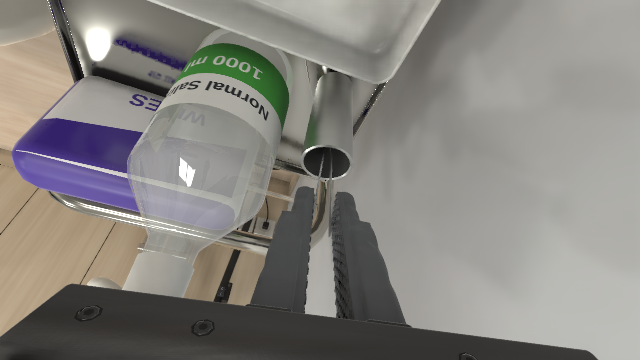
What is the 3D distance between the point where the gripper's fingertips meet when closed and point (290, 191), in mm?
1281

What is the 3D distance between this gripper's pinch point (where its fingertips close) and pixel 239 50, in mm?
138

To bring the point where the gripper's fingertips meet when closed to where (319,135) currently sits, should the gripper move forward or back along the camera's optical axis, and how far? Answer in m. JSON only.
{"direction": "forward", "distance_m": 0.030}

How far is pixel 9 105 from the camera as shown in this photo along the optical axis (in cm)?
134.1

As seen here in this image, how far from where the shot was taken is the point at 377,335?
0.235 feet

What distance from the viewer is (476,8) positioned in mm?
368

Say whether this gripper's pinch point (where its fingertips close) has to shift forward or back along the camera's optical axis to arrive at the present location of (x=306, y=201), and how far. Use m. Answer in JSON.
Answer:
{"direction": "back", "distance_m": 0.031}

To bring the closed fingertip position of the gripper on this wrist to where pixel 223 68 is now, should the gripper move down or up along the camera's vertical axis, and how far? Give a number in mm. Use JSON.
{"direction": "up", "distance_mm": 97}

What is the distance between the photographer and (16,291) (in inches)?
50.28

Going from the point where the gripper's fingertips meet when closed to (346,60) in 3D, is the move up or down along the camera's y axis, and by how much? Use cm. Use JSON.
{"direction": "up", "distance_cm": 11.4}

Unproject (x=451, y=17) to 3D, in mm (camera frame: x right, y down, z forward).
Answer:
(179, -221, 422)

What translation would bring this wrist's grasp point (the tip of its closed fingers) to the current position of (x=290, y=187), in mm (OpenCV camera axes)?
(-145, 19, 1298)

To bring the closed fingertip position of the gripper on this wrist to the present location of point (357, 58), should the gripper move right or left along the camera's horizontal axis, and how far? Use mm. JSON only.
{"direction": "right", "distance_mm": 29}

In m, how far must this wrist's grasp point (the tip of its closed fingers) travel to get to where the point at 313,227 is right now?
0.17

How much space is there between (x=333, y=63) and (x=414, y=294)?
0.803 ft

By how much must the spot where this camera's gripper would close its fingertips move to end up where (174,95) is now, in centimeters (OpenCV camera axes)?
(-10.0, -7.4, 0.1)

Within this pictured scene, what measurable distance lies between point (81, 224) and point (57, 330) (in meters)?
1.82

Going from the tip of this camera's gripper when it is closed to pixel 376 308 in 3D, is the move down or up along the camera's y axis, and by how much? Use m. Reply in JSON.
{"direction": "down", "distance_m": 0.022}

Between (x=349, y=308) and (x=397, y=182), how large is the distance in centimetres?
35.6

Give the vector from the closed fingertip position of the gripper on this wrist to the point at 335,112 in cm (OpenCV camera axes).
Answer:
(1.1, -7.3, 4.7)
